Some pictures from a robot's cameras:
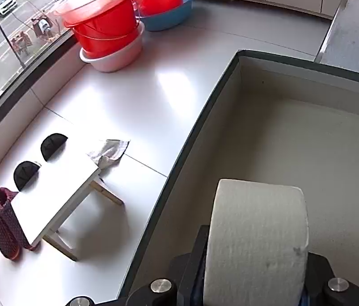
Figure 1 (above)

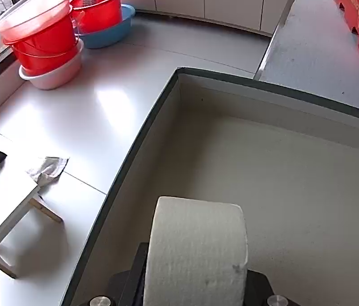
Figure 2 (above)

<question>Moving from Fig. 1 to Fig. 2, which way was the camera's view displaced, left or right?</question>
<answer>right</answer>
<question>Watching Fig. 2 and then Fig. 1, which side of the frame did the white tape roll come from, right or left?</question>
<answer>left</answer>
